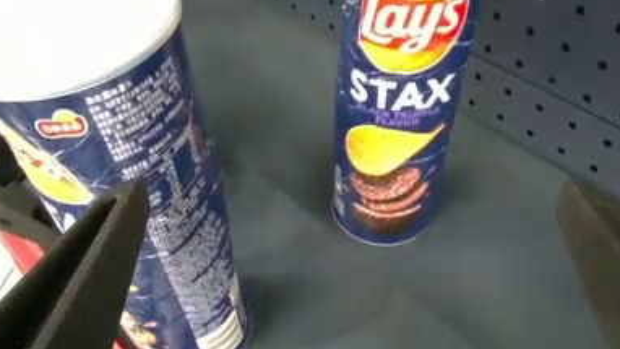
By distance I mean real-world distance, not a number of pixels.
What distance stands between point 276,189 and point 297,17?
20.6cm

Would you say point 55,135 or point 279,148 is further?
point 279,148

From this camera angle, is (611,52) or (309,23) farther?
(309,23)

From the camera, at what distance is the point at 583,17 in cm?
31.4

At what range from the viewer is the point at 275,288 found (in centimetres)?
31.2

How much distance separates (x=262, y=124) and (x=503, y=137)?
0.18m

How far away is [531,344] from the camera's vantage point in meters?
0.28

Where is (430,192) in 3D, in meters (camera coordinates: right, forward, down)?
(0.070, 0.309, 0.011)

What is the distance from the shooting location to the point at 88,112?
13.7cm

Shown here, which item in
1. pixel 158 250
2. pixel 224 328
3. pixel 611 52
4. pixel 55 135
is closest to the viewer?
pixel 55 135

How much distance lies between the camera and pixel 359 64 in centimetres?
23.9

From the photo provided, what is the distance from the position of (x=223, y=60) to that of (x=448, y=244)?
0.25m

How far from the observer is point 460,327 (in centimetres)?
29.1

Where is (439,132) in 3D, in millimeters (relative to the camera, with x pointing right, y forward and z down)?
(64, 269, -20)

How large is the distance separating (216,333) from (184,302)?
4.0cm

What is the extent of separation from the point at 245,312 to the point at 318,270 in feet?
0.17

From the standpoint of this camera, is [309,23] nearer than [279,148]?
No

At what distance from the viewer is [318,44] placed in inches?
18.94

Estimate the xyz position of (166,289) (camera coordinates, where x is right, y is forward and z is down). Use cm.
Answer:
(-5.7, 20.8, 4.6)

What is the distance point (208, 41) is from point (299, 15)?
86 mm

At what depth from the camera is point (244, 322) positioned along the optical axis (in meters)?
0.28

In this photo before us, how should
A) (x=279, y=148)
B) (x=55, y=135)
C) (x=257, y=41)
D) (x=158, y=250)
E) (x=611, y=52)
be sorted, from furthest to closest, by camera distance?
(x=257, y=41) > (x=279, y=148) > (x=611, y=52) > (x=158, y=250) > (x=55, y=135)

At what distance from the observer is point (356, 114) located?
264 millimetres
